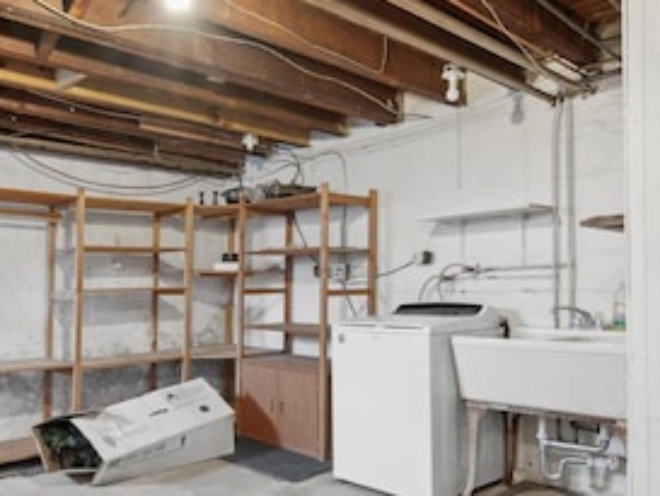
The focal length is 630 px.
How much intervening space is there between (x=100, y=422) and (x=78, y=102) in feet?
6.23

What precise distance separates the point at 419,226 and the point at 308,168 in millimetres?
1198

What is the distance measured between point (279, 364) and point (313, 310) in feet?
1.83

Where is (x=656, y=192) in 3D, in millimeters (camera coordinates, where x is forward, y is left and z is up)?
(2196, -1062, 176)

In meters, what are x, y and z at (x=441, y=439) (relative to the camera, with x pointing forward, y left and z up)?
(3.22, -0.55, -0.98)

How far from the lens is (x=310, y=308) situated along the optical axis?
491 centimetres

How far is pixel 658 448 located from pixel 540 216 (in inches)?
69.6

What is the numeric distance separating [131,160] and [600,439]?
3.73 meters

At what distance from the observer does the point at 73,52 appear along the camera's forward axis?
2943 millimetres

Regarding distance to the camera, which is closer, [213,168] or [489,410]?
[489,410]

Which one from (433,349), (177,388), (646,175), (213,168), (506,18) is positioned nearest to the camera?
(646,175)

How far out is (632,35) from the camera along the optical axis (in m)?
2.29

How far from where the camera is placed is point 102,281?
477cm

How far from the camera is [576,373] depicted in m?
2.85

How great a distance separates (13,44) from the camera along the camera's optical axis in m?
2.71

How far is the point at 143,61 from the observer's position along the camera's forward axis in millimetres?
3229

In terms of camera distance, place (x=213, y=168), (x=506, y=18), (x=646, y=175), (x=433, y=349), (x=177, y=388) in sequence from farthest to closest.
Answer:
(x=213, y=168) → (x=177, y=388) → (x=433, y=349) → (x=506, y=18) → (x=646, y=175)

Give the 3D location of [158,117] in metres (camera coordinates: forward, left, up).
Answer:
(4.03, 1.13, 0.83)

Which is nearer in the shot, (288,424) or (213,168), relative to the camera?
(288,424)

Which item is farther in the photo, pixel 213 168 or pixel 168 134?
pixel 213 168

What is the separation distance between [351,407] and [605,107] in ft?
6.86

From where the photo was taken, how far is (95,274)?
186 inches

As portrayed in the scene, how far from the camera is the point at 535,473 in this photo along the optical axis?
3673 mm
